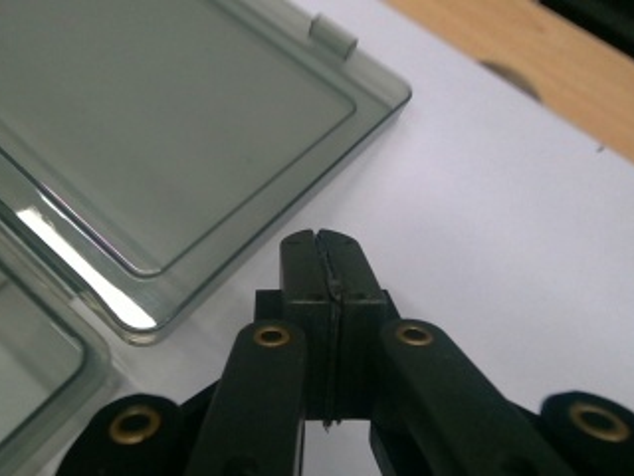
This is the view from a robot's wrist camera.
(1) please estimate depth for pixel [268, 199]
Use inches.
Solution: 5.8 inches.
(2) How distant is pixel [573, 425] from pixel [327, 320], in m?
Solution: 0.039 meters.
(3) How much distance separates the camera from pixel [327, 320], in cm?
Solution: 7.9 centimeters.
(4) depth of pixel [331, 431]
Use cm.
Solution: 11.4 centimeters.
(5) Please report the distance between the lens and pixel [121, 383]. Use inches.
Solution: 4.5 inches.
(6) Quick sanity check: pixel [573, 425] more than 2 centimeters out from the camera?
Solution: Yes.
